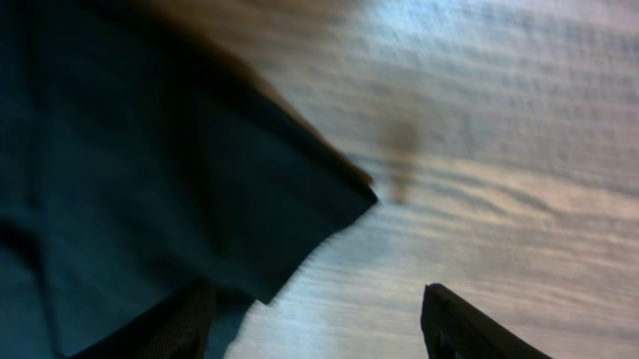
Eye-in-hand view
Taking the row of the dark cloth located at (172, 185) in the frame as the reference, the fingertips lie below it.
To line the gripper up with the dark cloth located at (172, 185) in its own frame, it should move 2 inches to the left and 1 inch up.
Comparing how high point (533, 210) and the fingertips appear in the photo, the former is higher.
